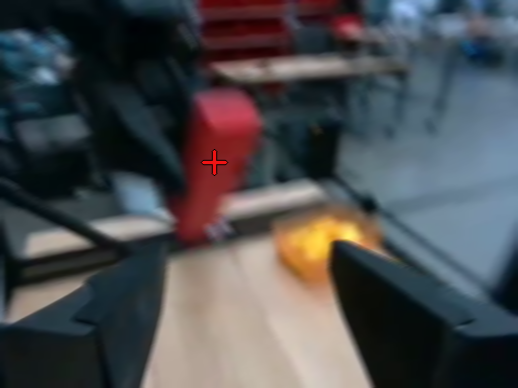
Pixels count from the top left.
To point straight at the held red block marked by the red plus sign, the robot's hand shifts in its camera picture up.
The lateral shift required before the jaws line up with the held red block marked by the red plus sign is 0.4 inches left.
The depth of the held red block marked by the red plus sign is 6.7 inches.
